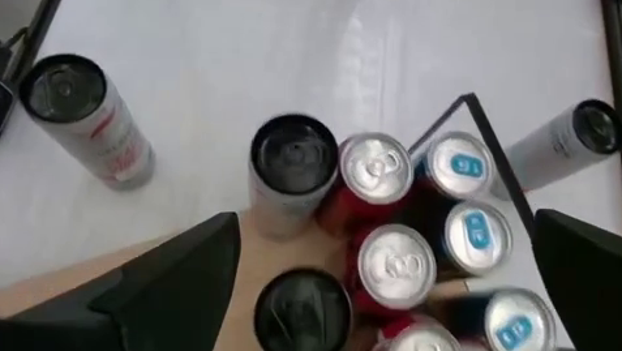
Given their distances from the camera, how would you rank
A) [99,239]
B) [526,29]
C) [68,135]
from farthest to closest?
[526,29]
[99,239]
[68,135]

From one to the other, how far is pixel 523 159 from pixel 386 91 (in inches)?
7.09

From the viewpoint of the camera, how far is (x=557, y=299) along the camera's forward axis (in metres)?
0.096

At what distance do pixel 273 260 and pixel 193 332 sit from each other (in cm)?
31.3

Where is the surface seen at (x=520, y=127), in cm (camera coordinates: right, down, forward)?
(27.0, -6.2, 52.7)

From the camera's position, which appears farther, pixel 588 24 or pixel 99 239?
pixel 588 24

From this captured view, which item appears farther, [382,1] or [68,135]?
[382,1]

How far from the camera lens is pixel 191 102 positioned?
0.481m

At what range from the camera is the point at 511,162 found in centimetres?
44.0

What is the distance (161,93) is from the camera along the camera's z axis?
480mm

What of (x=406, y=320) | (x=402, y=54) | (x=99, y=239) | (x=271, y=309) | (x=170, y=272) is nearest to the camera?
(x=170, y=272)

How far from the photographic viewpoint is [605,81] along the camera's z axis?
0.571 metres

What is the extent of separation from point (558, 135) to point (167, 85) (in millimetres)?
404

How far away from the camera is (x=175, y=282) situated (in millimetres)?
75

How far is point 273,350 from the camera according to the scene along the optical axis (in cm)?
22.9

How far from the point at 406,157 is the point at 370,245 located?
0.071 m

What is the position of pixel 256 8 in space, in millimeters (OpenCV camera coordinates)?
(-67, -207, 530)

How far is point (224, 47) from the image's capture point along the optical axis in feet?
1.666

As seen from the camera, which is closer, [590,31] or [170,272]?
[170,272]

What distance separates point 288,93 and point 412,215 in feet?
0.806

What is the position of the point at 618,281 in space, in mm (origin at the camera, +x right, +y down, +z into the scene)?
(59, 20, 77)

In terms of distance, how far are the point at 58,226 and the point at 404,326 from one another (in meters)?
0.339

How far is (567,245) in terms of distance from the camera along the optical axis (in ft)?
0.302
